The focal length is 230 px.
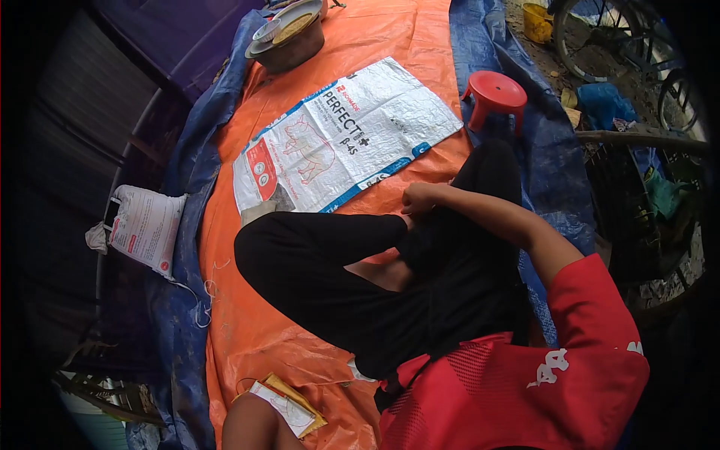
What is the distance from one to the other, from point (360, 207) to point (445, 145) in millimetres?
339

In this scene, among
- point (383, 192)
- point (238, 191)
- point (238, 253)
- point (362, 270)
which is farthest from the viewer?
point (238, 191)

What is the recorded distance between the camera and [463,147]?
0.690m

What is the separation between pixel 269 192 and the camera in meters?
0.804

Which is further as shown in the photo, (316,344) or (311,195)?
(311,195)

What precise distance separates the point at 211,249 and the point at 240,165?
0.379m

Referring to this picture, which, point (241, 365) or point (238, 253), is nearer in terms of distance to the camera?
point (238, 253)

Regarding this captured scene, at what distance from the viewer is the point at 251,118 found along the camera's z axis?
100.1cm

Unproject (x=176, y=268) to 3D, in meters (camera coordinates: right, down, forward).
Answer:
(-0.939, 0.251, 0.818)

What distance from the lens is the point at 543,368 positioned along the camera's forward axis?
140 millimetres

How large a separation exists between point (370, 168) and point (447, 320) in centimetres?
52.3

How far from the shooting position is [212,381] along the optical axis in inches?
22.63

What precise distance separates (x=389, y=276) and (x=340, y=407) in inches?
18.38

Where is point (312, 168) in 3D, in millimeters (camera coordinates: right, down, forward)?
(-198, -174, 792)

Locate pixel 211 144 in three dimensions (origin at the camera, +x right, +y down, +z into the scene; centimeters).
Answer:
(-79.9, -36.8, 93.2)

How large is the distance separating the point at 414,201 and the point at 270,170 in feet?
1.882

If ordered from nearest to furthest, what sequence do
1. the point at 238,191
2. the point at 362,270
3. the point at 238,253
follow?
the point at 238,253
the point at 362,270
the point at 238,191

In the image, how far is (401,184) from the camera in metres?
0.706

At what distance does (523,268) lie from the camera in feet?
1.430

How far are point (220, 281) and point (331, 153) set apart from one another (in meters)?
0.694

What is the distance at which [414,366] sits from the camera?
0.349 meters

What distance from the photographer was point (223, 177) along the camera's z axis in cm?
91.9
